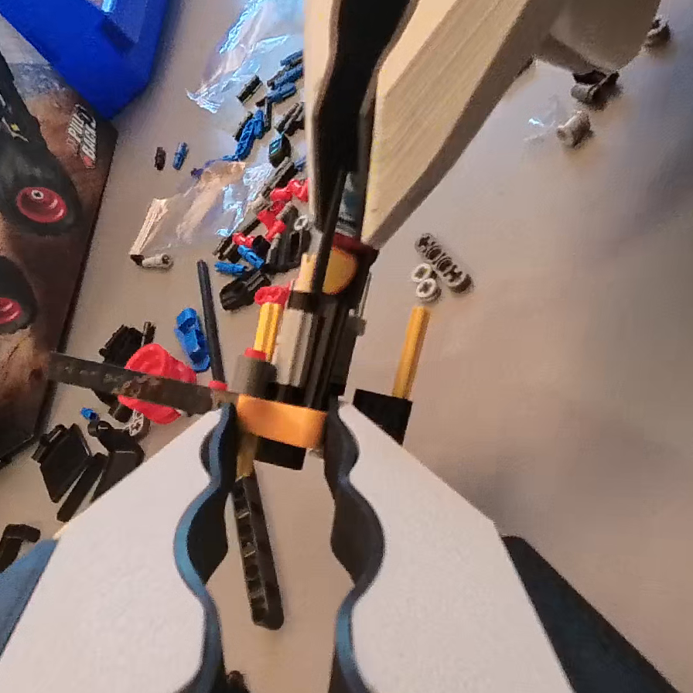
[request] Where along the depth axis is the black beam at [255, 547], counting from the camera (inches)?
[reply] Around 7.8 inches.
[request] is the spot at pixel [297, 55] closer than 30 inches to the camera
(Y/N)
[reply] Y.
[request] Estimate the distance between the camera and the small assembly at [288, 378]. In inches, please.
[reply] Around 5.3 inches.
[request] How far does the camera sit from the spot at pixel [209, 230] (inches)?
[reply] Maybe 13.0 inches.
